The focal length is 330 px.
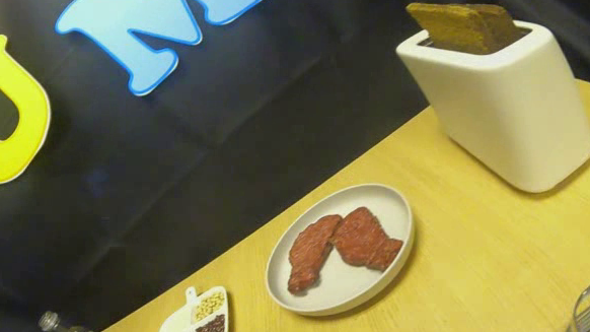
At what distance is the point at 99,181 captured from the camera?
557mm

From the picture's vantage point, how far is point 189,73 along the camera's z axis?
55.3cm

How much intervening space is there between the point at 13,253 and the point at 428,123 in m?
0.973

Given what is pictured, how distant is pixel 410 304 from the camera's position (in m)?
0.284

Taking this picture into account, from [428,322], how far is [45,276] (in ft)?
2.625

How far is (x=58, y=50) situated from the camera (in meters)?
0.480

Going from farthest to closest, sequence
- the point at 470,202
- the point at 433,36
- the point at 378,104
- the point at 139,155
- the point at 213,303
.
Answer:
the point at 378,104
the point at 139,155
the point at 213,303
the point at 470,202
the point at 433,36

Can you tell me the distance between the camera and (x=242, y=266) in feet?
1.783

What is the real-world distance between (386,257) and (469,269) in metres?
0.096

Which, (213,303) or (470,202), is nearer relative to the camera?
(470,202)

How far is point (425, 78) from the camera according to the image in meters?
0.369

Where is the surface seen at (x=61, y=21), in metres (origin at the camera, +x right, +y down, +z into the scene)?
(-0.420, -0.365, 0.466)

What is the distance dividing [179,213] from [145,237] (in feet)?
0.324

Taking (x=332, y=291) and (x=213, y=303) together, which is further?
(x=213, y=303)

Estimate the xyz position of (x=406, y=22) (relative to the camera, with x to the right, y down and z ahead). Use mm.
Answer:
(259, -358, 616)

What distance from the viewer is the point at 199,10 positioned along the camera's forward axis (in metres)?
0.528

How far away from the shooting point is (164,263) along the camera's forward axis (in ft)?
2.059

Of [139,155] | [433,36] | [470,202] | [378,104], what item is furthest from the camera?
[378,104]

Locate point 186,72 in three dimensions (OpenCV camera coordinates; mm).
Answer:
(-185, -201, 550)

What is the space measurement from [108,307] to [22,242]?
288 mm

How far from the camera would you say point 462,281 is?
26.7 cm

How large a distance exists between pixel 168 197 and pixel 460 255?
522mm

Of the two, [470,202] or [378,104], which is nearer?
[470,202]
